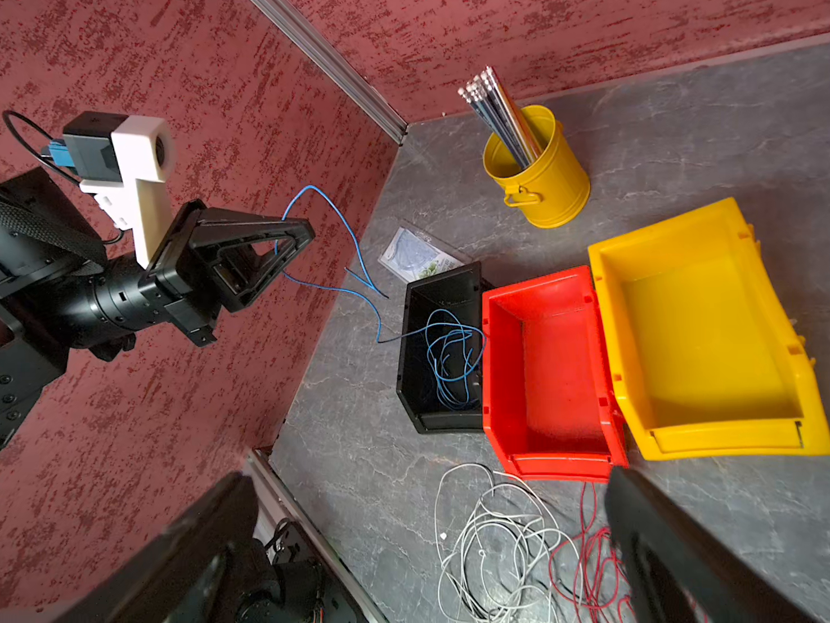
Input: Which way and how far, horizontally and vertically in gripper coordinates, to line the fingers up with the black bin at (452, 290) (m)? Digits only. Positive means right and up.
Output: [0.034, -0.159]
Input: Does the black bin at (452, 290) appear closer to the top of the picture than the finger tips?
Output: yes
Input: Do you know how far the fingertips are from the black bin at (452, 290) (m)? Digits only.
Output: 0.428
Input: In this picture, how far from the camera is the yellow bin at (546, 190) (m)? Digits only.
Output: 0.447
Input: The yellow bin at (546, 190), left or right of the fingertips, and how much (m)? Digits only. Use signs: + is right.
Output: 0.140
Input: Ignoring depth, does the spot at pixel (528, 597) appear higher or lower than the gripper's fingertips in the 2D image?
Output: lower
